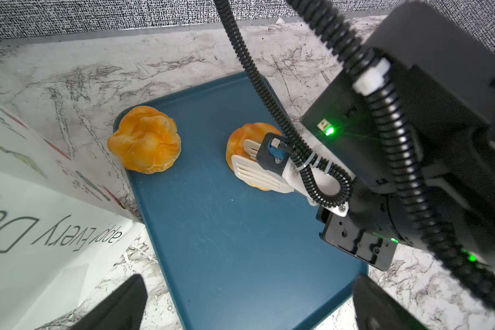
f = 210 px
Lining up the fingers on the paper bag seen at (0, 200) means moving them 104 mm left and 35 mm up.
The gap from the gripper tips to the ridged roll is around 235 mm.
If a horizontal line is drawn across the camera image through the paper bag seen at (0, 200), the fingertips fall below it.
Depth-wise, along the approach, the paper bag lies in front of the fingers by 14 mm.
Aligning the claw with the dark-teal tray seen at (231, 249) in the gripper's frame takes 21 mm left and 147 mm down.
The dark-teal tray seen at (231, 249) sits 215 mm from the gripper's fingertips.
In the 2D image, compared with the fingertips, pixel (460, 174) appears higher.
